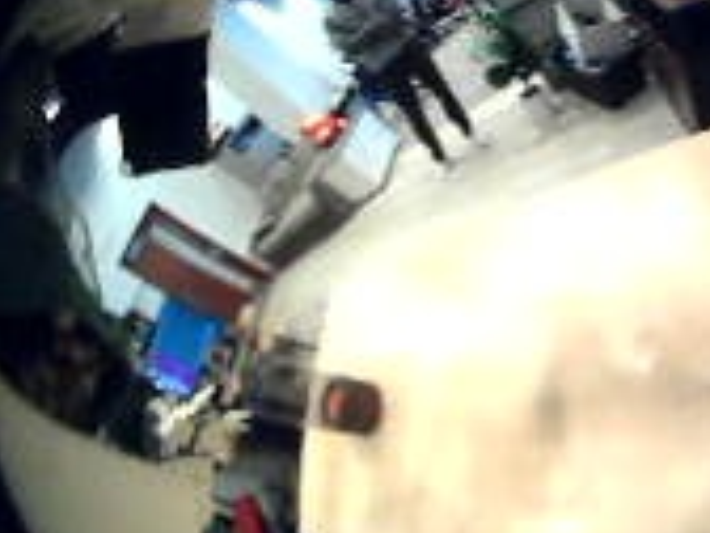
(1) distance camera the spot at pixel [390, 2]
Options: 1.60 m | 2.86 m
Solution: 1.60 m
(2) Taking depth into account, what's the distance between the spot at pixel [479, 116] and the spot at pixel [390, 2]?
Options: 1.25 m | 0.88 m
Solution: 1.25 m
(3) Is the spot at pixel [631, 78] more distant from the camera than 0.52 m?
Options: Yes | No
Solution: Yes
